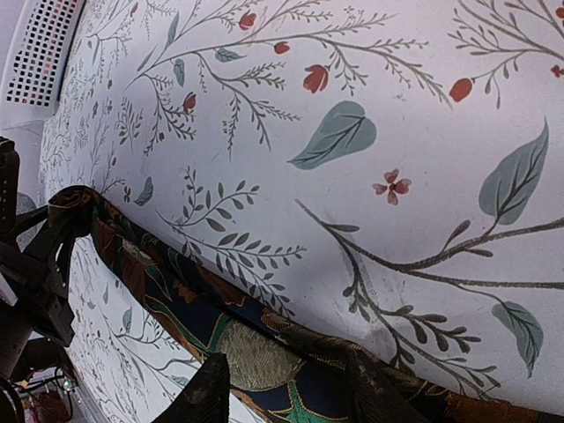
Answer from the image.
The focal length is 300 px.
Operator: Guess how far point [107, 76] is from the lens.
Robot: approximately 23.3 cm
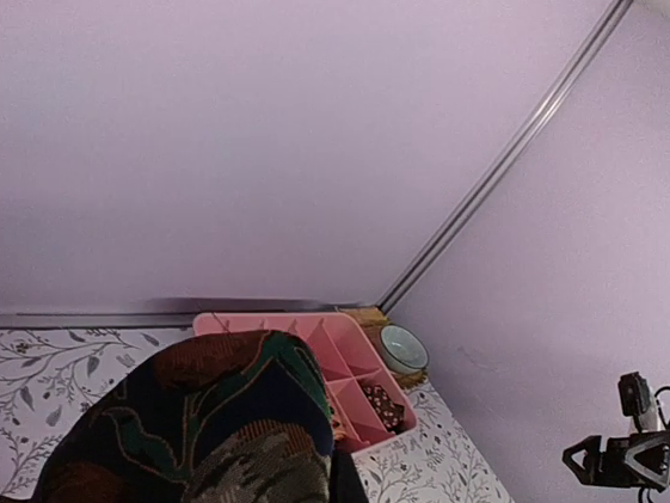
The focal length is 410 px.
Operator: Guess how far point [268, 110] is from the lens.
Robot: approximately 44.2 cm
